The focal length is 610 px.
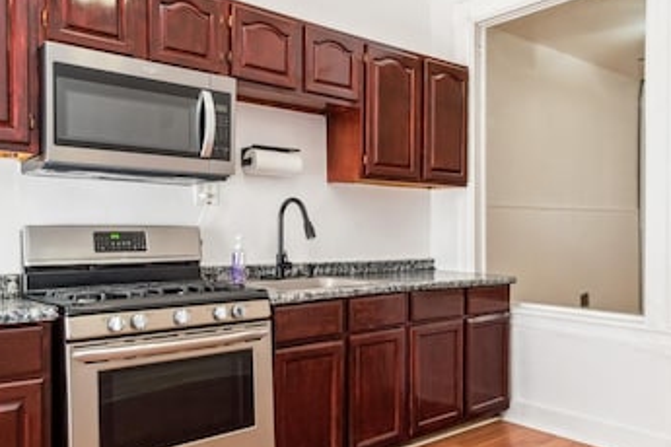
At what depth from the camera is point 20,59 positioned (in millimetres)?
2082

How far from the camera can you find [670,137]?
301 cm

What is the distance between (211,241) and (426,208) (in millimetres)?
1654

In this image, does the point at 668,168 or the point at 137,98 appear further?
the point at 668,168

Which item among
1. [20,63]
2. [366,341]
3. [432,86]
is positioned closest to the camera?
[20,63]

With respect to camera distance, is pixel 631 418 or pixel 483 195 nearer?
pixel 631 418

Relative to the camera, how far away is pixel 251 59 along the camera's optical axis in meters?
2.73

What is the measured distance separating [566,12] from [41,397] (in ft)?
13.0

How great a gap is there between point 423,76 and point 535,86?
5.74ft

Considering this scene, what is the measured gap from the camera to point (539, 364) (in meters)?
3.60

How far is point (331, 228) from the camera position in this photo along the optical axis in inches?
138

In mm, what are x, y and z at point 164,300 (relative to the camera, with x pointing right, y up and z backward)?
(-600, -267, -2112)

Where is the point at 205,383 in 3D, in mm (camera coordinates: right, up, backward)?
(-475, -580, -2204)

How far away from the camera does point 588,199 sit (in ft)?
17.5

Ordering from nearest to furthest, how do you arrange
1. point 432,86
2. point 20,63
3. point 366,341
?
point 20,63
point 366,341
point 432,86

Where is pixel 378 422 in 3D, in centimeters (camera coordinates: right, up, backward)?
(20, -93, -289)

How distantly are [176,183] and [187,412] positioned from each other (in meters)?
1.10

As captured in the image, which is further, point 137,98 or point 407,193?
point 407,193

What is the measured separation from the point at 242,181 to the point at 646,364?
2221mm

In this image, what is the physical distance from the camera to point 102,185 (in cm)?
259

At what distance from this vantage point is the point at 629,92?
5.93m

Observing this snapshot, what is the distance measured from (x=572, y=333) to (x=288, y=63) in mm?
2136

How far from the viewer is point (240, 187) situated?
307 centimetres
